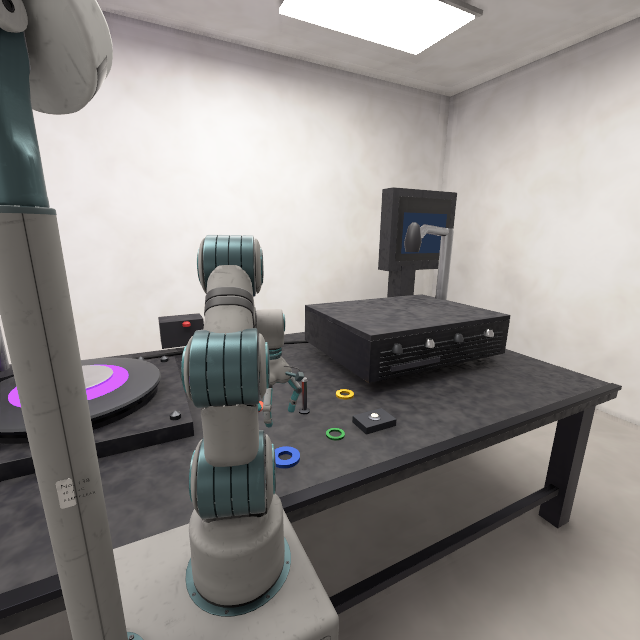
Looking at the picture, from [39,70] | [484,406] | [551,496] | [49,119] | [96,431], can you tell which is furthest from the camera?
[49,119]

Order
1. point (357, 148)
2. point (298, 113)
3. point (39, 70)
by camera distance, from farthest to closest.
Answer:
1. point (357, 148)
2. point (298, 113)
3. point (39, 70)

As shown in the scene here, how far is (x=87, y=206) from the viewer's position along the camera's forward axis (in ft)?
8.90

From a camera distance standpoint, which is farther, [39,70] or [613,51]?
[613,51]

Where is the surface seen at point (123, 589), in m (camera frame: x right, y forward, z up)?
(-0.308, 0.546, -0.423)

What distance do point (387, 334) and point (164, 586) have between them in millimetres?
1101

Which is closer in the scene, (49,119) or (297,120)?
(49,119)

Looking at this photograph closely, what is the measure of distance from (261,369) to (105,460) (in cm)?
88.5

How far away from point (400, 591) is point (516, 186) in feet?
11.51

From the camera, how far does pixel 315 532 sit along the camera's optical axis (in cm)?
172.9

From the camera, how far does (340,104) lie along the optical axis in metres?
3.43

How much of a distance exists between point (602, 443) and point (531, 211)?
2079mm

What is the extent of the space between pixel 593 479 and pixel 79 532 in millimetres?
2718

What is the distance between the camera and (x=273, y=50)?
3016 millimetres

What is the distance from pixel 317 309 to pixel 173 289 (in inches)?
72.30

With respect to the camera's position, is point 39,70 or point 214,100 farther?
point 214,100

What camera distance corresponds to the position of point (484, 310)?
6.188 ft

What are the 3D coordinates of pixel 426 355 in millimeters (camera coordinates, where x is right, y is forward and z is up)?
(484, 1580, -161)

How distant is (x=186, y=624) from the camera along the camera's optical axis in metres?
0.50

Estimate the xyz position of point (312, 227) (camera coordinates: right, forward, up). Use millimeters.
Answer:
(-78, 3598, 957)

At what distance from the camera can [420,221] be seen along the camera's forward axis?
2827 millimetres

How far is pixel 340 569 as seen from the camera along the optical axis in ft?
5.06

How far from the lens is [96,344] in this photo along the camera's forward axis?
2.96m
